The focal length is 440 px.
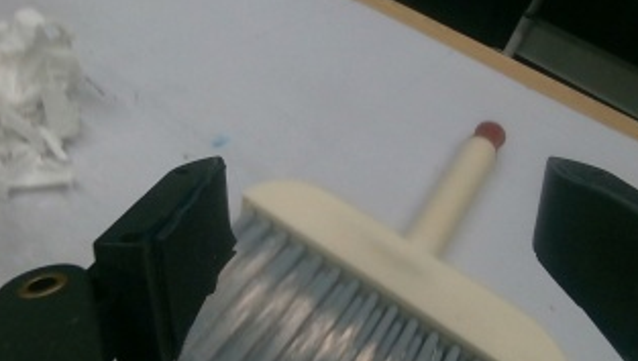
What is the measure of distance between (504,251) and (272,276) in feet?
0.441

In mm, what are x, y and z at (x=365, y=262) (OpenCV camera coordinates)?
(21, 36, 194)

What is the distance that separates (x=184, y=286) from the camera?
7.7 centimetres

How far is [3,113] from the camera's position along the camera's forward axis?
0.705ft

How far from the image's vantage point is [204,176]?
0.088 meters

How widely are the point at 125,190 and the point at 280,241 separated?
82 mm

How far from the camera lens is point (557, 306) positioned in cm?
22.4

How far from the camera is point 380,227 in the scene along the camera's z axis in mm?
210

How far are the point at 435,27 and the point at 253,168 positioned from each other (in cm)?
34.8

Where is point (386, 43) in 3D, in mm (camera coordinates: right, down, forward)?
(62, -125, 401)

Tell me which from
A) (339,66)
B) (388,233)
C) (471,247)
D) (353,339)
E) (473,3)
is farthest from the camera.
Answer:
(473,3)

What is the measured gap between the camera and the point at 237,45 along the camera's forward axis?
0.344 m

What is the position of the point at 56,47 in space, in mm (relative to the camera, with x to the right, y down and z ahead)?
(-131, -66, 228)

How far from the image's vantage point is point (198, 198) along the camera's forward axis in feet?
0.270

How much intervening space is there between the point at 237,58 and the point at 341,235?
0.186 meters

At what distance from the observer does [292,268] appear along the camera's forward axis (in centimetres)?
19.6

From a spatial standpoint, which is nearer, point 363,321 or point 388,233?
point 363,321

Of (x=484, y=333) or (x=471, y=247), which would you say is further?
(x=471, y=247)

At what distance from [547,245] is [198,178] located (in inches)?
2.86

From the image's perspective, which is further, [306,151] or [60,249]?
[306,151]

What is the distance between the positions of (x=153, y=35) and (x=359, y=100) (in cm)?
15.8

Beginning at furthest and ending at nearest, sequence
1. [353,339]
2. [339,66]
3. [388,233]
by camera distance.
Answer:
[339,66] > [388,233] > [353,339]

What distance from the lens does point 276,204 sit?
8.36 inches
